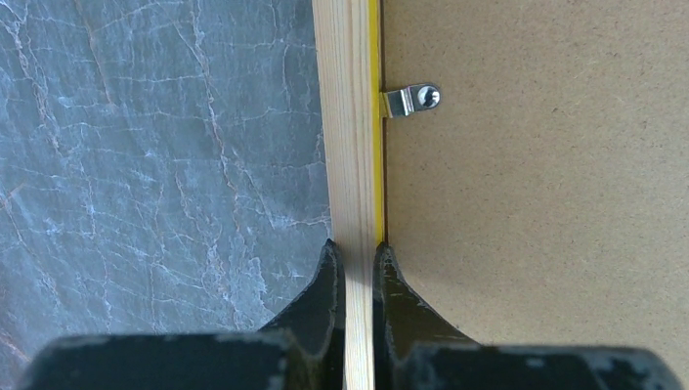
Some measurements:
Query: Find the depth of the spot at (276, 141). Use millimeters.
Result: Looks like 157 millimeters.
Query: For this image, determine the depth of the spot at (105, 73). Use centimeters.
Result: The depth is 17 centimeters.
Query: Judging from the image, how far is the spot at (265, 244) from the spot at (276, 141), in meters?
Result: They're about 0.05 meters apart.
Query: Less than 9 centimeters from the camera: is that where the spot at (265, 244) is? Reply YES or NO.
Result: NO
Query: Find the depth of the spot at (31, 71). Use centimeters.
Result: 18 centimeters from the camera.
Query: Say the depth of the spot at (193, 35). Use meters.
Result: It's roughly 0.15 meters from the lens.
